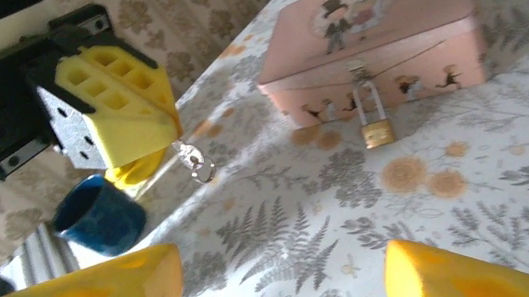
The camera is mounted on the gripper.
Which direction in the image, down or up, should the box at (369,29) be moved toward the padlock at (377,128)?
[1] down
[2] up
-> 1
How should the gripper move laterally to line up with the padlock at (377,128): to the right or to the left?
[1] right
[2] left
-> 1
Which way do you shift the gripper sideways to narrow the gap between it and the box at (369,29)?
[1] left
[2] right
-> 2
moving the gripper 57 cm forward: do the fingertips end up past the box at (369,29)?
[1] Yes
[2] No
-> 1
